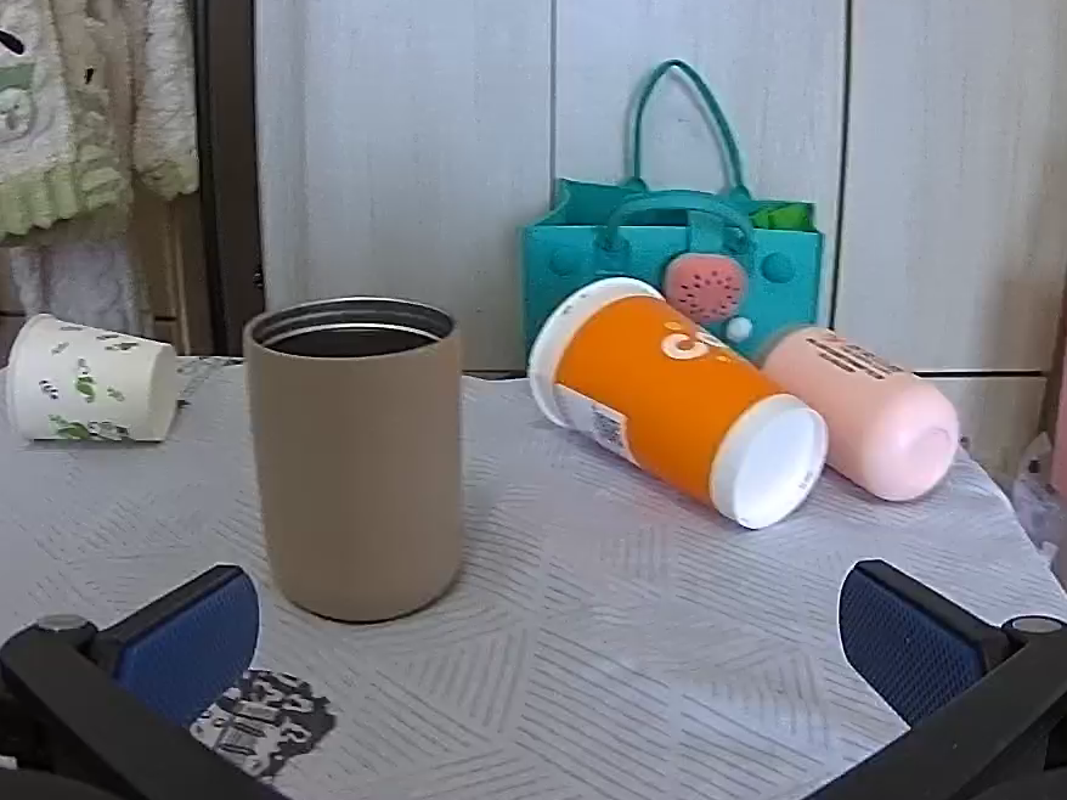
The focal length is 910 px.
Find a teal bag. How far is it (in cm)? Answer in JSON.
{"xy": [727, 252], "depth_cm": 85.7}
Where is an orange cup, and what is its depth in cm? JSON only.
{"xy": [619, 367], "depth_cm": 41.8}
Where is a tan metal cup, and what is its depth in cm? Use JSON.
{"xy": [355, 383], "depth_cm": 27.6}
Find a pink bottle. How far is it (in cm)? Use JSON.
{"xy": [896, 428], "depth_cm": 39.1}
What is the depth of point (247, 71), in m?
1.209
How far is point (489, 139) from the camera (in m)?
1.021
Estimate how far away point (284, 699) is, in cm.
26.7
